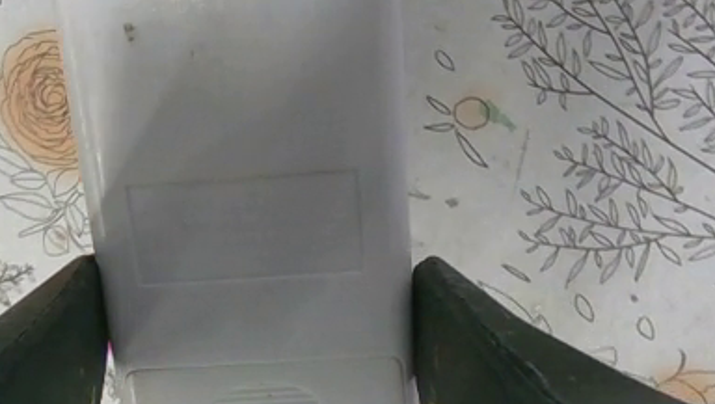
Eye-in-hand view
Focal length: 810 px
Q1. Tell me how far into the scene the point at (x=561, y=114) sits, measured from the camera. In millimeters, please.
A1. The depth is 201 mm.

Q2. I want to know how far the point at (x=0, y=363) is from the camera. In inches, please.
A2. I'd say 3.5 in.

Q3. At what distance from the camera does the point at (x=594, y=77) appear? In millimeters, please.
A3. I'd say 198 mm.

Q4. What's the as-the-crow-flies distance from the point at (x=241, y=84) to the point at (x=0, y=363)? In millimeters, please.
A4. About 54 mm, straight-line.

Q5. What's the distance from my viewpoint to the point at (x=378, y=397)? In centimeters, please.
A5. It's roughly 14.1 cm from the lens.

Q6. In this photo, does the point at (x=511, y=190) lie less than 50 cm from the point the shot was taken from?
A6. Yep

